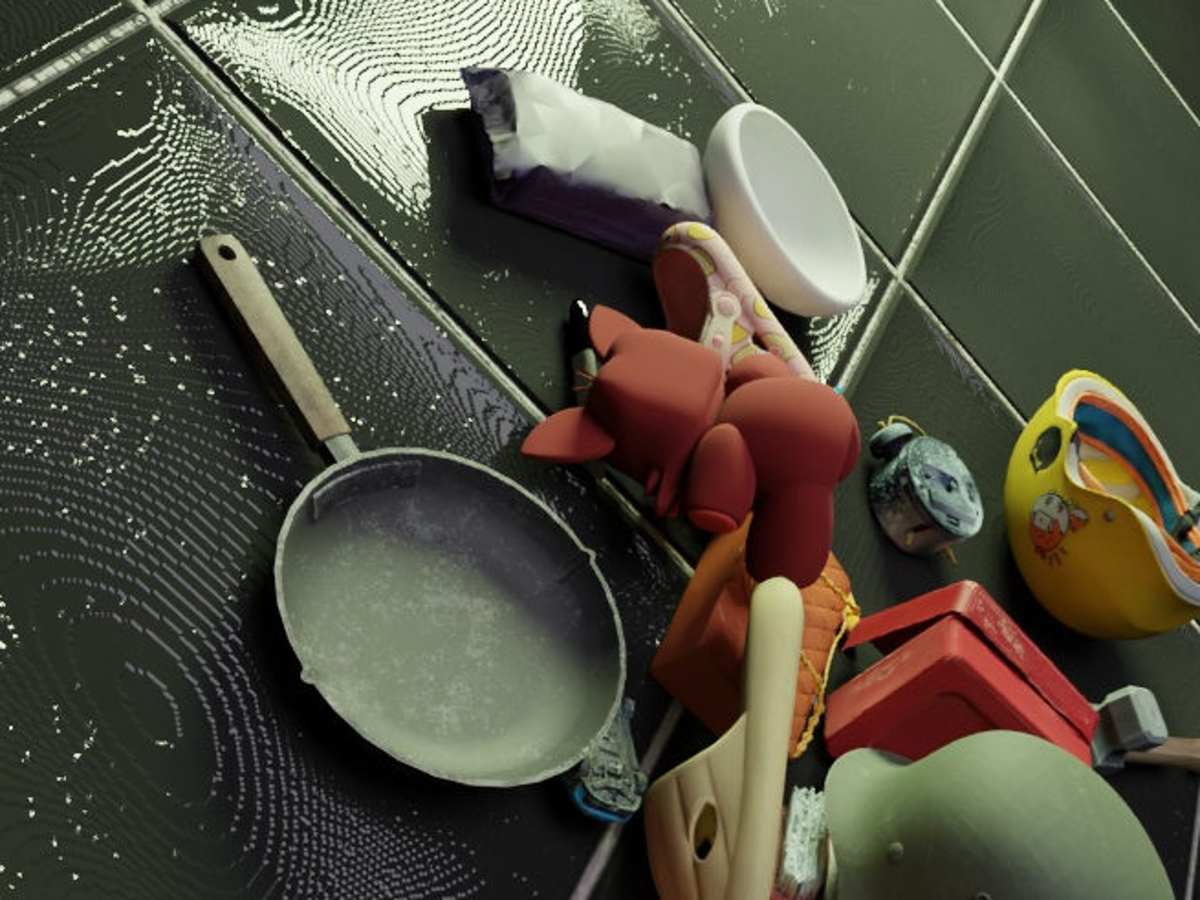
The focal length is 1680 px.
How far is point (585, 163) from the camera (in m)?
1.153
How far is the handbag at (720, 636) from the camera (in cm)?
110.5
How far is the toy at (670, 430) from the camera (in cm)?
106.8
